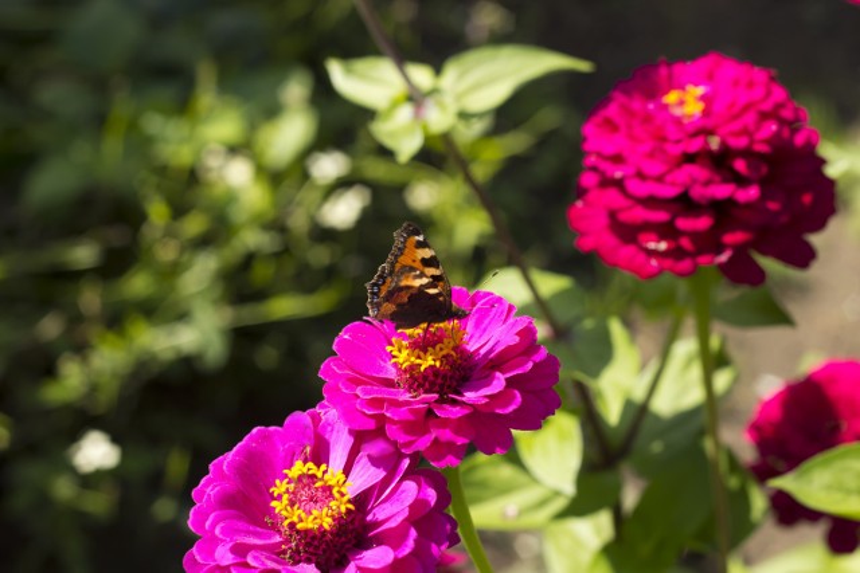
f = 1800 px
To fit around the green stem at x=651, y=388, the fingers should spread 3 mm.
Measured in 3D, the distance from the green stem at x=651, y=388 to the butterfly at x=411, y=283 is 141 mm.
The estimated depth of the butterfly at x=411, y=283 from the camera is 400 mm.
